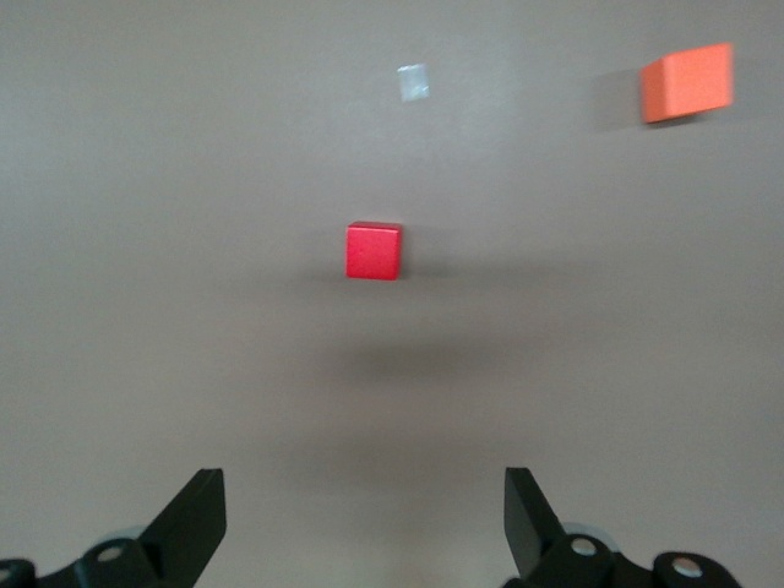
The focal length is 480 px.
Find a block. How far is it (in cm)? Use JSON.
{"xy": [687, 82], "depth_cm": 39.3}
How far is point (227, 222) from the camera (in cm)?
49.1
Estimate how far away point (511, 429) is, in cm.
52.5
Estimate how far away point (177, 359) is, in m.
0.532
